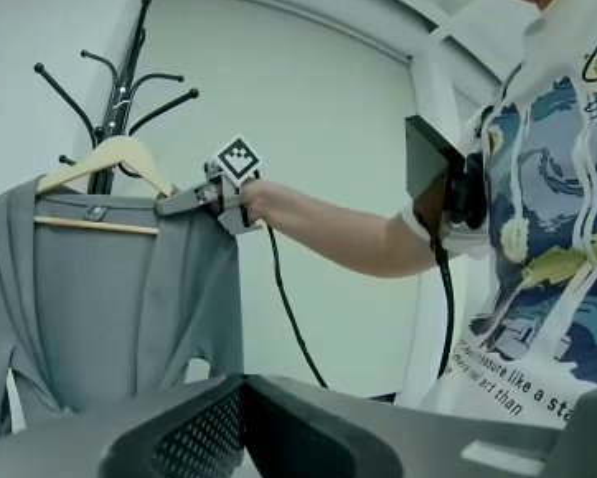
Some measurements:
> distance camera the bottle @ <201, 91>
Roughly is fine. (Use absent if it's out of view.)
absent
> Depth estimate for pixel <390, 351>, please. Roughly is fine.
The depth is 116cm.
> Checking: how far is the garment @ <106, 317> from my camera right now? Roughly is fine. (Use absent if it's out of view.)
I'd estimate 33cm.
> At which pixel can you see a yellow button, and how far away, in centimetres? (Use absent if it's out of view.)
absent
